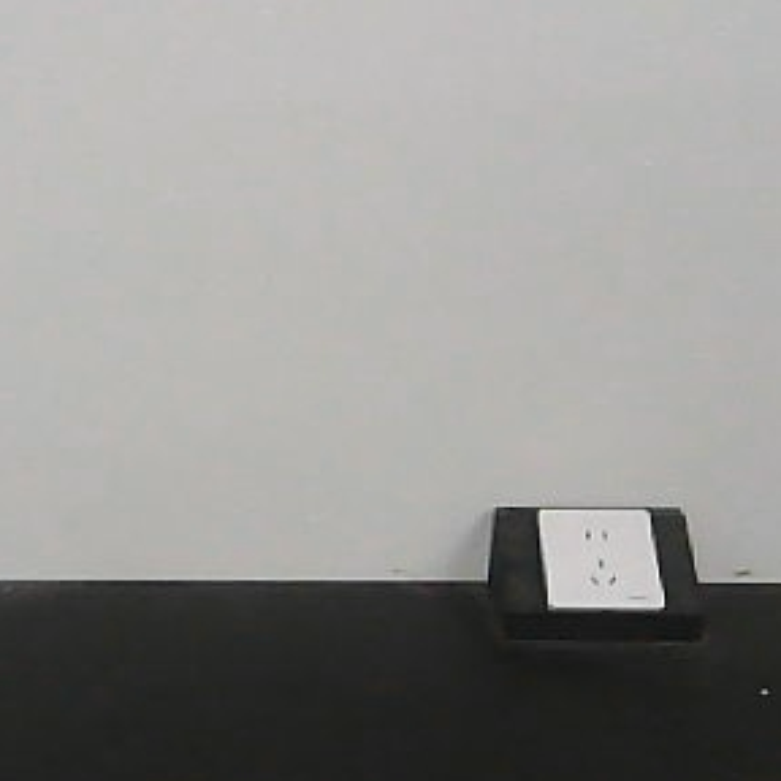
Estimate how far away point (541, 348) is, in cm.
98.9
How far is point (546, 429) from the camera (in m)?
1.018
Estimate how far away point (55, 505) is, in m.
1.050
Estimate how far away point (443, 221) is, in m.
0.953
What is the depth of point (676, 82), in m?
0.920
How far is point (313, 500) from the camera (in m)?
1.050
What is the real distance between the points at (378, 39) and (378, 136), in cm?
6.5
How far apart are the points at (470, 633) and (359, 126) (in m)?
0.379
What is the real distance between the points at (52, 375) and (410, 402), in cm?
27.2
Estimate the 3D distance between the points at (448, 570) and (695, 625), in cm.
19.4
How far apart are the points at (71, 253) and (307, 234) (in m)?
0.171
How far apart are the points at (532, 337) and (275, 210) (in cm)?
21.2
